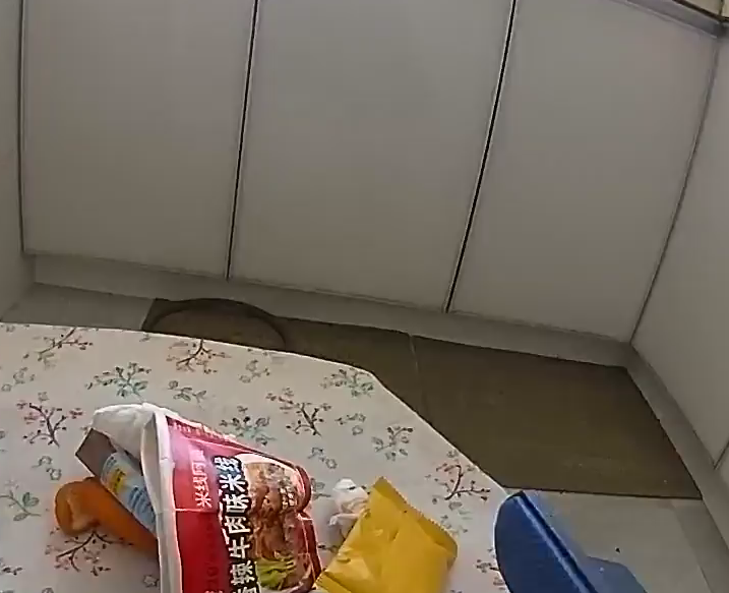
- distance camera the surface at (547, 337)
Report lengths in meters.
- Estimated at 1.207m.
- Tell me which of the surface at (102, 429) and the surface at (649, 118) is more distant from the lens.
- The surface at (649, 118) is farther.
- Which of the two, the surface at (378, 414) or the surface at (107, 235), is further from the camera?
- The surface at (107, 235) sits farther back.
